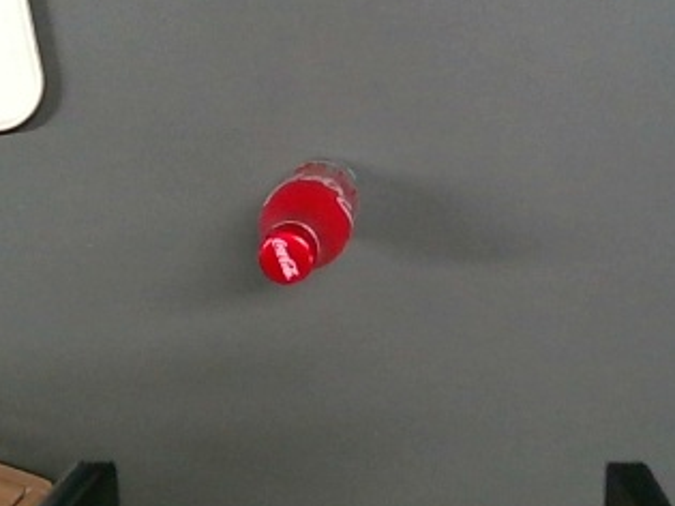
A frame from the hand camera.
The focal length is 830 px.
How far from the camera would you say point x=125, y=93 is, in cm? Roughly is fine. About 58 centimetres.
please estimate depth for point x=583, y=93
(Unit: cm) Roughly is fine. About 56 centimetres.
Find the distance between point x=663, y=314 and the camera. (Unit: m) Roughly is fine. About 0.59 metres.
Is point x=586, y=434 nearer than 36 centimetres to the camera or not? No.
